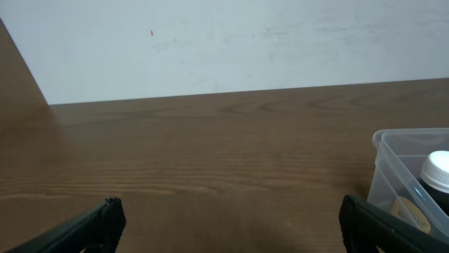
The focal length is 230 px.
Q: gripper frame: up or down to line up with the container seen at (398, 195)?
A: The gripper should go down.
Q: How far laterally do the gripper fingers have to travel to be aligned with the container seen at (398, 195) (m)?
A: 0.160m to the right, approximately.
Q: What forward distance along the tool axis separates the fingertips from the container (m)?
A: I'd say 0.090m.
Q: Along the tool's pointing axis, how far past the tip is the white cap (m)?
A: The white cap is 0.077m ahead.
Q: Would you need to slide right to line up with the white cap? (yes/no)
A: yes
